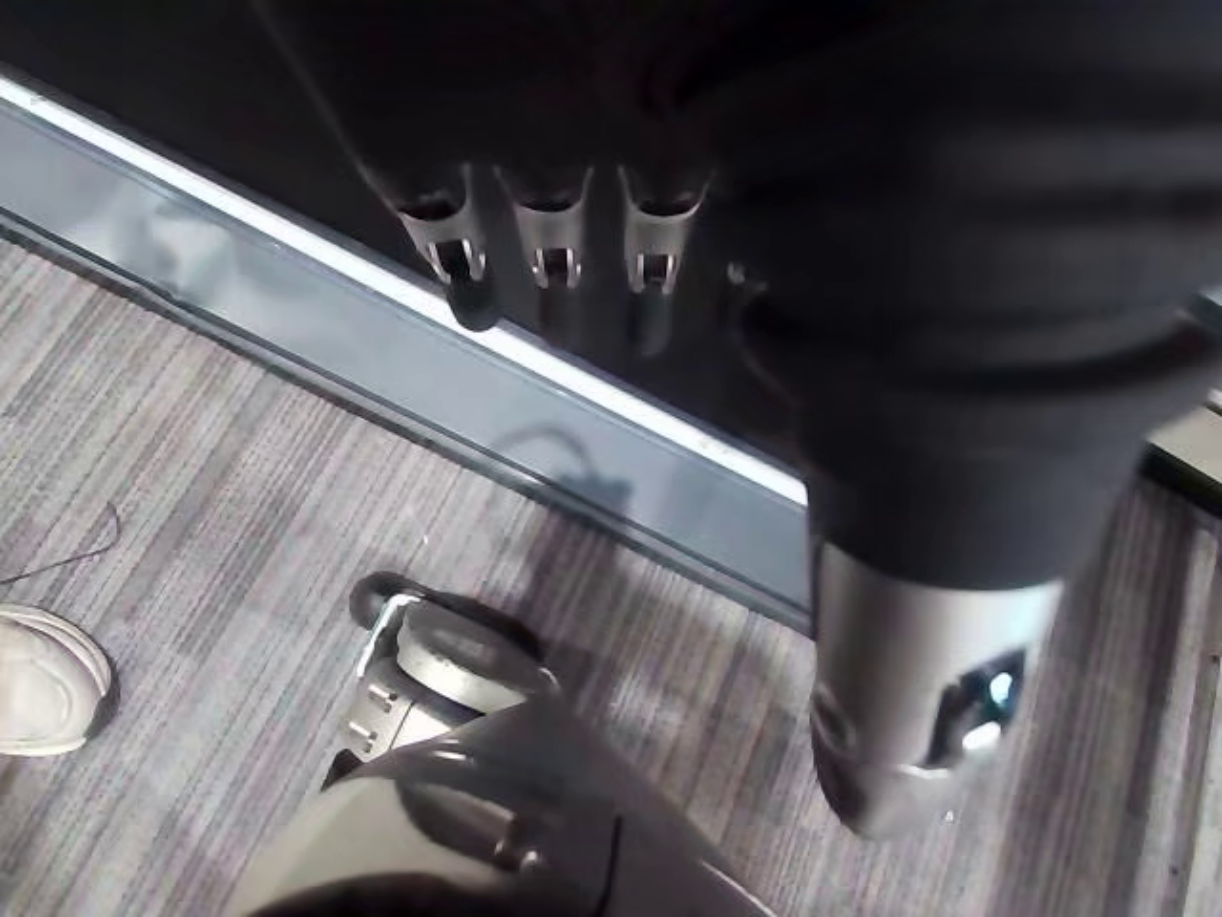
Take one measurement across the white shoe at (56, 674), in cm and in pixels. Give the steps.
True size ≈ 11.1 cm
Edge pixels: (56, 618), (56, 753)
Size in pixels = 753 - 618 = 135 px
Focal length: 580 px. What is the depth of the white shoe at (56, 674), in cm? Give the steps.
Distance = focal length * true size / size in pixels = 580 * 11.1 / 135 = 47.7 cm
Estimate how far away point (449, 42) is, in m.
0.065
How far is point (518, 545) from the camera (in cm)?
56.2
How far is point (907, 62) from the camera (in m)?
0.050
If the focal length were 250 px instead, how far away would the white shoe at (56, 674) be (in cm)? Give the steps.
Distance = focal length * true size / size in pixels = 250 * 11.1 / 135 = 20.6 cm
